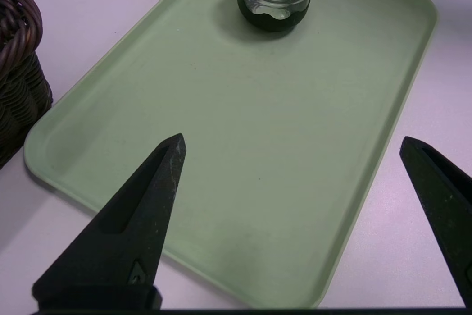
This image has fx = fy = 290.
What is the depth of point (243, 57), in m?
0.29
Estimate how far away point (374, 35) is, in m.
0.33
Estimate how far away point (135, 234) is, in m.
0.07
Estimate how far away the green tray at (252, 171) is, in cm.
26.9
